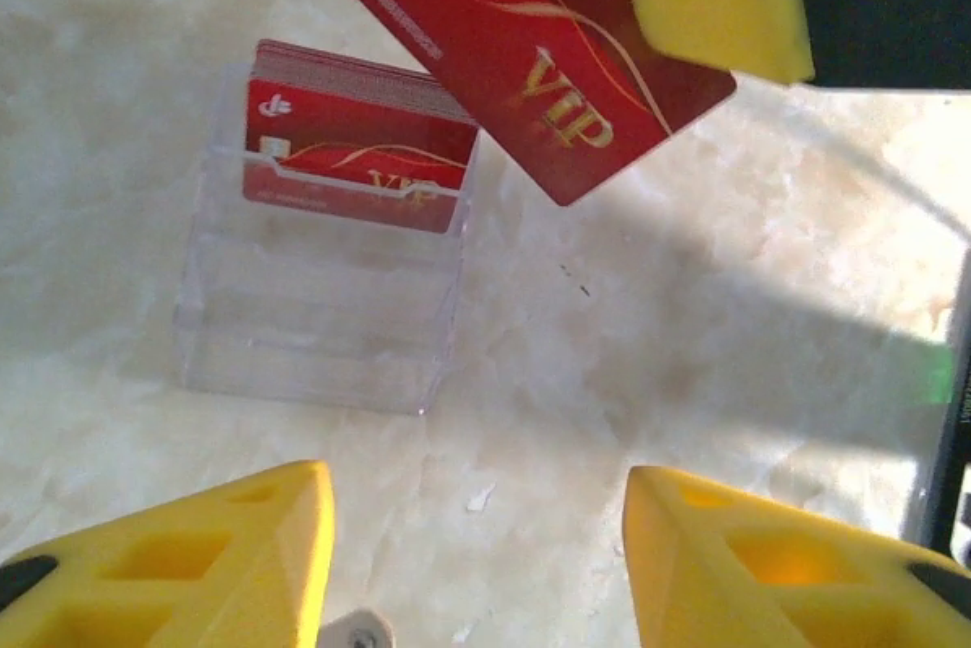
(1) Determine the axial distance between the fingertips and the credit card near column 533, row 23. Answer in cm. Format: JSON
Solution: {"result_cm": 8.6}
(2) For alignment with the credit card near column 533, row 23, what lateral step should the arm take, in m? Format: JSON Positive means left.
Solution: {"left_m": -0.012}
